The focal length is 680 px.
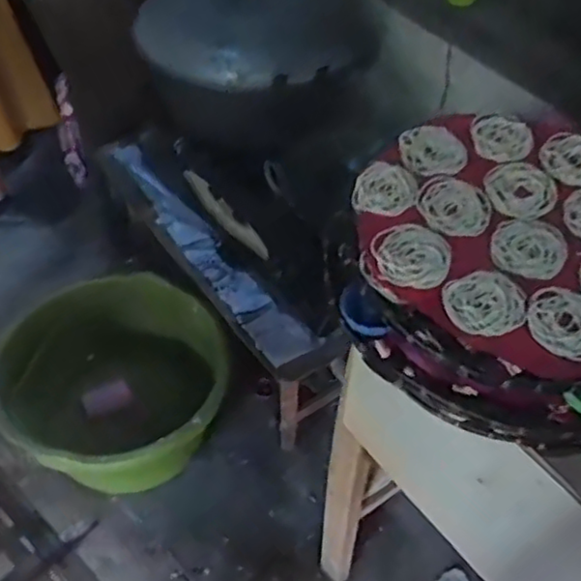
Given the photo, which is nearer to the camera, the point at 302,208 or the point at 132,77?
the point at 302,208

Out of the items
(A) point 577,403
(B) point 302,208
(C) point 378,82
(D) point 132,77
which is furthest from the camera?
(D) point 132,77

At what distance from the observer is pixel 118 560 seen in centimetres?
146.9

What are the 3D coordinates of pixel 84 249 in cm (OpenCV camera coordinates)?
(-61.7, -11.8, 212.4)

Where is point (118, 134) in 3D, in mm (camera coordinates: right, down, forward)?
(-438, -395, 1832)

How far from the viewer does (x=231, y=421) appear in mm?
1622

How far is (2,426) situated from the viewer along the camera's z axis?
137.6 centimetres

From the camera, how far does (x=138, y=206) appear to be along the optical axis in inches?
62.55

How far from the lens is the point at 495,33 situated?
130.5 centimetres

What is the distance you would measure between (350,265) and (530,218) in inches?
8.01

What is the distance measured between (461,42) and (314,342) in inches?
27.12

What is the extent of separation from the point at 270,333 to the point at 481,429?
749 millimetres

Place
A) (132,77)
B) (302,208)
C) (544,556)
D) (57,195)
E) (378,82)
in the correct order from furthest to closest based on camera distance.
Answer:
(57,195) > (132,77) > (378,82) > (302,208) > (544,556)

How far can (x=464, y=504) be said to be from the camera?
0.769 meters

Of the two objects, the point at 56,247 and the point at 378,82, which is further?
the point at 56,247

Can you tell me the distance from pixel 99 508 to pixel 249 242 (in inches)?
27.38

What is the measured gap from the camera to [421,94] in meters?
1.461

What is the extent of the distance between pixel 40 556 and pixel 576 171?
0.647 metres

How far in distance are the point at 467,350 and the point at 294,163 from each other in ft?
2.585

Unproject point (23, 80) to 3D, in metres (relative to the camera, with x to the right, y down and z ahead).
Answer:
(-0.653, -0.511, 1.790)

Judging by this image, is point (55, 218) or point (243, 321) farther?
point (55, 218)

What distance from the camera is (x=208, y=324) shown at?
1.626 m

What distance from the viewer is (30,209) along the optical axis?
2064 mm
